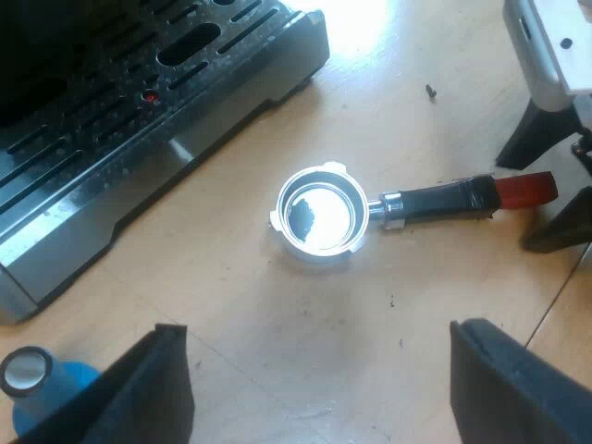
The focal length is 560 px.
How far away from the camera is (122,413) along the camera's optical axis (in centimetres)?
8.6

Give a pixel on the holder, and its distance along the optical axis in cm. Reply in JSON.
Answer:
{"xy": [319, 219], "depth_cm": 39.1}

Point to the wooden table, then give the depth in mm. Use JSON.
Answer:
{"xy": [222, 305], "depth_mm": 355}

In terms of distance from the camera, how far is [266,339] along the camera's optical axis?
13.61 inches

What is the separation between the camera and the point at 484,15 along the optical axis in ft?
1.80

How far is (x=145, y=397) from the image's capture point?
94 mm

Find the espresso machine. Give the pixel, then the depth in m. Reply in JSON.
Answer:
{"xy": [120, 102], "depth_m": 0.371}

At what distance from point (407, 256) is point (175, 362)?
0.975 feet

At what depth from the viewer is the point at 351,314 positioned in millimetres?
361

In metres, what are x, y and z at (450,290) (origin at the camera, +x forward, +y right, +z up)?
(0.378, 0.098, -0.037)

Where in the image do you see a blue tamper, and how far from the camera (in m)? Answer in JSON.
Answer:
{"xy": [56, 388], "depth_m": 0.264}

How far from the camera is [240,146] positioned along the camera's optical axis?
1.408 ft

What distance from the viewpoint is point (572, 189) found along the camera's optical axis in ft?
1.44

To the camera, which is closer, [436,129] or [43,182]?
[43,182]

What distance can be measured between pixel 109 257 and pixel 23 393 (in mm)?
129

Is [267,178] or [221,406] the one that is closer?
[221,406]

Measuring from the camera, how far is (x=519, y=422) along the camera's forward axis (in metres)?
0.09

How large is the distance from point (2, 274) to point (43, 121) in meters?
0.10

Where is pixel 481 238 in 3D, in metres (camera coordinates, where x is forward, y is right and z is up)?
(0.404, 0.128, -0.002)

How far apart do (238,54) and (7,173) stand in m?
0.17
